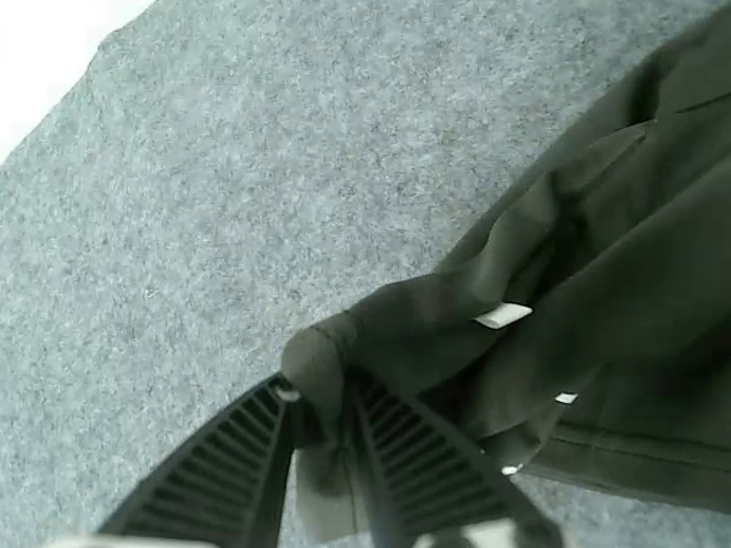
I need to know which of the spot at <511, 105> and the spot at <620, 496> is farther from the camera. Format: JSON
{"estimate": "spot at <511, 105>"}
Taking 30 cm as the threshold, is the spot at <469, 224> beyond it from the camera? Format: JSON
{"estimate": false}
Would the spot at <155, 199> be farther from the viewpoint than the spot at <395, 468>? Format: JSON
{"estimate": true}
Could you estimate how far the spot at <698, 76> is from the camera, in centimetres? Format: JSON
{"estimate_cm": 18.5}
What is the distance between the camera and the spot at <313, 195>, in centimetres? Format: JSON
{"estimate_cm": 27.3}
what is distance between the spot at <620, 496> and the spot at <155, 199>
(Unit: centimetres) Format: JSON
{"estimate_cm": 27.5}
